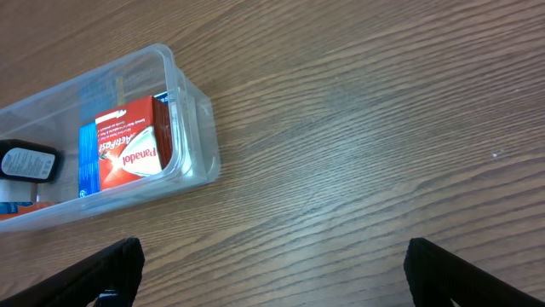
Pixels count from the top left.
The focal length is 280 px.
What about the red box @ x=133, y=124, within 30 cm of the jaw tips?
A. Yes
B. No
-> A
